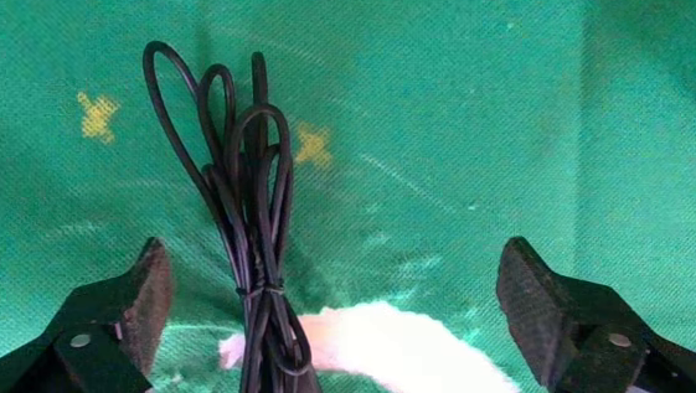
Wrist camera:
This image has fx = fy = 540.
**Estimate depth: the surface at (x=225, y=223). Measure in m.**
Around 0.16 m

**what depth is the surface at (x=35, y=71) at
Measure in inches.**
Around 6 in

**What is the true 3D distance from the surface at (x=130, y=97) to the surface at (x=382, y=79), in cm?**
Around 8 cm

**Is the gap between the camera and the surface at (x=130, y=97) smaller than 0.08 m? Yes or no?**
No

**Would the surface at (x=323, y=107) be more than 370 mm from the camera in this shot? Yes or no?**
No

